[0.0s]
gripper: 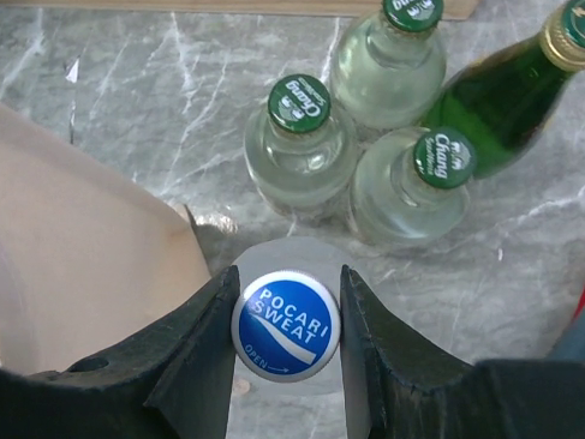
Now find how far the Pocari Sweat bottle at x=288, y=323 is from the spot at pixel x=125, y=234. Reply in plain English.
A string stretched from the spot at pixel x=125, y=234 to the Pocari Sweat bottle at x=288, y=323 would measure 160 mm.
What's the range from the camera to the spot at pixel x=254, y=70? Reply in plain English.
From the viewpoint of this photo, the spot at pixel x=254, y=70 is 380 mm away.
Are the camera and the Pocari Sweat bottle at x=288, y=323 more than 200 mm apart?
no
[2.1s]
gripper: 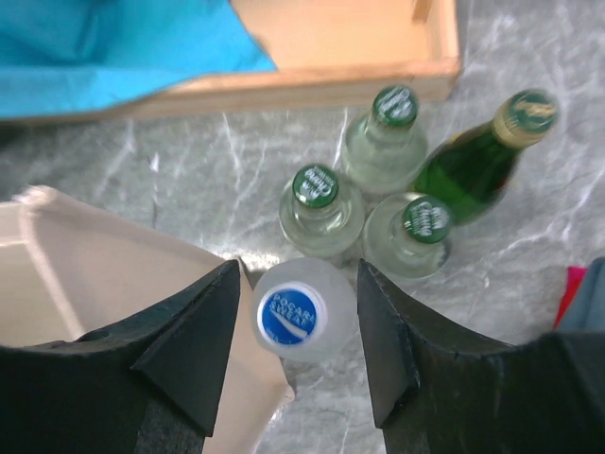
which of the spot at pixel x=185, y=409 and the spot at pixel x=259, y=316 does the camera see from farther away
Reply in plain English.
As for the spot at pixel x=185, y=409 and the spot at pixel x=259, y=316, the farther away is the spot at pixel x=259, y=316.
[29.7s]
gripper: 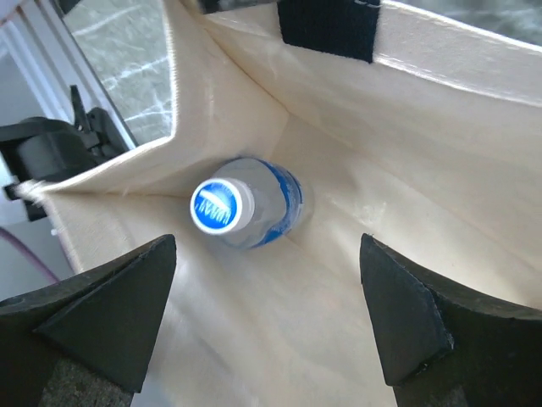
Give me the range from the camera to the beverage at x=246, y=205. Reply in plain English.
The estimated depth of the beverage at x=246, y=205 from the camera is 180 mm.
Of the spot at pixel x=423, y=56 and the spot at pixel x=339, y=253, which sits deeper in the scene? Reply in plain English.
Ranking the spot at pixel x=423, y=56 and the spot at pixel x=339, y=253 by depth, the farther comes out as the spot at pixel x=339, y=253.
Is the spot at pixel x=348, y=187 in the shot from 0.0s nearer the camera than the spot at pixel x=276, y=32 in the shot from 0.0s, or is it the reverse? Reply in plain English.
Between the spot at pixel x=348, y=187 in the shot from 0.0s and the spot at pixel x=276, y=32 in the shot from 0.0s, the one that comes first in depth is the spot at pixel x=348, y=187 in the shot from 0.0s.
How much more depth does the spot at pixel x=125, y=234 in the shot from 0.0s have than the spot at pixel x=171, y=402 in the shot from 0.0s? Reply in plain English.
The front-to-back separation from the spot at pixel x=171, y=402 in the shot from 0.0s back to the spot at pixel x=125, y=234 in the shot from 0.0s is 182 mm.
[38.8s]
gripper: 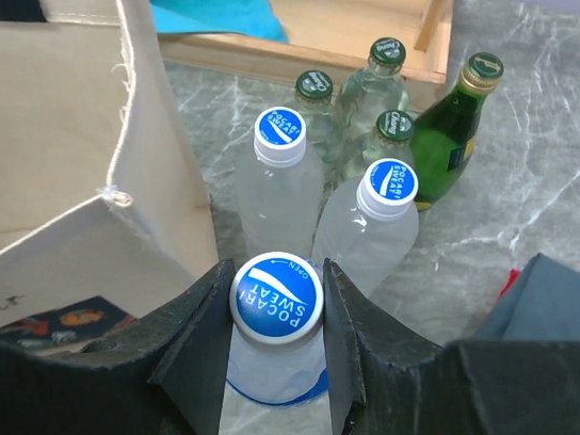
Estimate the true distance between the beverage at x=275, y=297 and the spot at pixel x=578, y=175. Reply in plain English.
The straight-line distance between the beverage at x=275, y=297 and the spot at pixel x=578, y=175 is 495 mm.
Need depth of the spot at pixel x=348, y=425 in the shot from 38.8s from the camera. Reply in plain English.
Seen from the camera, the spot at pixel x=348, y=425 in the shot from 38.8s lies at a depth of 75 mm.
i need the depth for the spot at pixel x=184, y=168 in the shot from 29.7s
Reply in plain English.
In camera coordinates, the spot at pixel x=184, y=168 in the shot from 29.7s has a depth of 178 mm.
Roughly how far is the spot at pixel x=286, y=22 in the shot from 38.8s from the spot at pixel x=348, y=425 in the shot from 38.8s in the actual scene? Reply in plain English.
The actual distance between the spot at pixel x=286, y=22 in the shot from 38.8s and the spot at pixel x=348, y=425 in the shot from 38.8s is close to 560 mm.
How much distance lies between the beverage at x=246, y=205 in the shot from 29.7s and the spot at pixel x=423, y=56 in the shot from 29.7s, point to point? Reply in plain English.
Straight-line distance, the beverage at x=246, y=205 in the shot from 29.7s to the spot at pixel x=423, y=56 in the shot from 29.7s: 107 mm.
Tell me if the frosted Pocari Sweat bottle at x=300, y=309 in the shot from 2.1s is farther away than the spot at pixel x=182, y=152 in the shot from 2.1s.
no
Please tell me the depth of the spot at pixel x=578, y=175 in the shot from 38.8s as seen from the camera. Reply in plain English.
The camera sees the spot at pixel x=578, y=175 in the shot from 38.8s at a depth of 478 mm.
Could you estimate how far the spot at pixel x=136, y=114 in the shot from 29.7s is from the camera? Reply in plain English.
The spot at pixel x=136, y=114 in the shot from 29.7s lies at roughly 422 mm from the camera.
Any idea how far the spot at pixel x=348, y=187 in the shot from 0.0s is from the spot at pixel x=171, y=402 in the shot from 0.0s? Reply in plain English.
The vector from the spot at pixel x=348, y=187 in the shot from 0.0s to the spot at pixel x=171, y=402 in the shot from 0.0s has a length of 214 mm.
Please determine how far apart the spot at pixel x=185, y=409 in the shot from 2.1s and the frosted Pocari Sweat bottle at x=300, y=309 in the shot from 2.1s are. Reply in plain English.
Straight-line distance, the spot at pixel x=185, y=409 in the shot from 2.1s to the frosted Pocari Sweat bottle at x=300, y=309 in the shot from 2.1s: 78 mm.
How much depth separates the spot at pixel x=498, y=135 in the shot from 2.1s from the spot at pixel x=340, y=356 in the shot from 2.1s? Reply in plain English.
Seen from the camera, the spot at pixel x=340, y=356 in the shot from 2.1s lies further off than the spot at pixel x=498, y=135 in the shot from 2.1s by about 147 mm.
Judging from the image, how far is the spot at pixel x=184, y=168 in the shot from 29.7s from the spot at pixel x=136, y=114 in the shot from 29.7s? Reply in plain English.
Straight-line distance, the spot at pixel x=184, y=168 in the shot from 29.7s to the spot at pixel x=136, y=114 in the shot from 29.7s: 292 mm.
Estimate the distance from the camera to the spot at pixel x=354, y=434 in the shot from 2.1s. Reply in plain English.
Seen from the camera, the spot at pixel x=354, y=434 in the shot from 2.1s lies at a depth of 342 mm.
